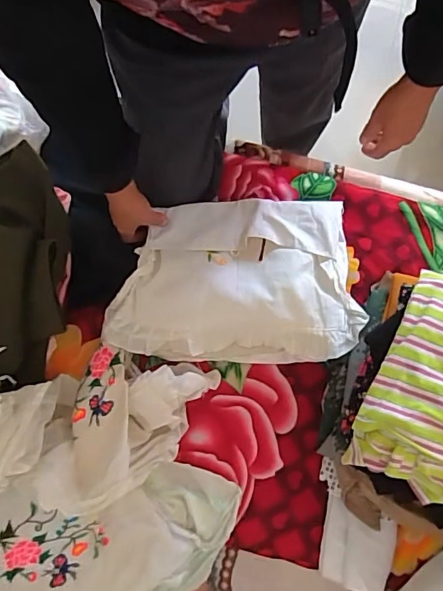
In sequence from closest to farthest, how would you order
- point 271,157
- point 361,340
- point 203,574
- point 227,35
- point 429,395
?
point 227,35 < point 429,395 < point 361,340 < point 203,574 < point 271,157

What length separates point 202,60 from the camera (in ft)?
1.958

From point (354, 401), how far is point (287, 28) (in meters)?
0.458

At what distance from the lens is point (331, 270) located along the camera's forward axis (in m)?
0.706

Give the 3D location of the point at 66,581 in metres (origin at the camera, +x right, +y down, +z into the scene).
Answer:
(-0.231, 0.432, 0.703)

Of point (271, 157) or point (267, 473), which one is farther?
point (271, 157)

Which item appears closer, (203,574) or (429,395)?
(429,395)

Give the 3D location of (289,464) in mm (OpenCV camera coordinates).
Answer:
(108, 264, 707)

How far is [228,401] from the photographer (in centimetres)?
72.2

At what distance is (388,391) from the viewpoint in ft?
1.764

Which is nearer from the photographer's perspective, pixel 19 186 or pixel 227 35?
pixel 227 35

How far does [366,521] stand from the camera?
2.194 ft

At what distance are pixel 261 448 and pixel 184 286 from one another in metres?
0.282

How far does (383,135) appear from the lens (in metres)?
0.565

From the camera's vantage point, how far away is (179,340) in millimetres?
701

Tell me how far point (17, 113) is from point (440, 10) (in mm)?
608

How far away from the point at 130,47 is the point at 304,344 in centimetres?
45.5

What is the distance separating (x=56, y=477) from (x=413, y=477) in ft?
1.441

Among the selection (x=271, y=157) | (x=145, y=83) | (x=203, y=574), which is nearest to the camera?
(x=145, y=83)

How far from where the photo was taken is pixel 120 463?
0.566 m

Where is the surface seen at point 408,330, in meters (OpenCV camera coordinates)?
(0.233, 0.043, 0.550)

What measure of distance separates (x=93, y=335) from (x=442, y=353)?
0.519m

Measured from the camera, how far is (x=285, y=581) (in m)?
0.744
